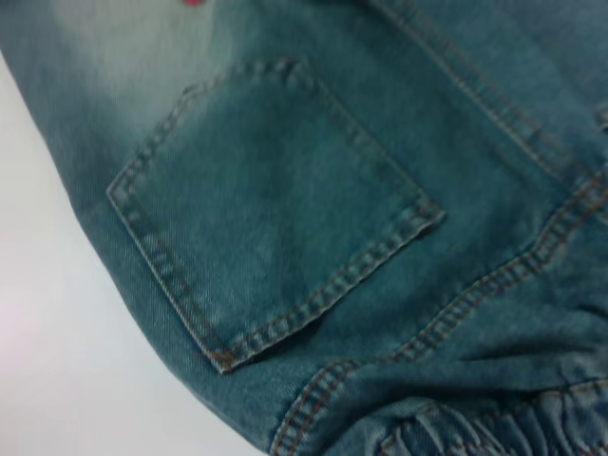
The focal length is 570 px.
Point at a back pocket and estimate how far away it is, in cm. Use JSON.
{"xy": [260, 203], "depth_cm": 26.3}
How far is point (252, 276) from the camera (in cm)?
25.1
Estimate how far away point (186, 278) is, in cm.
25.6
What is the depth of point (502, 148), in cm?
24.4
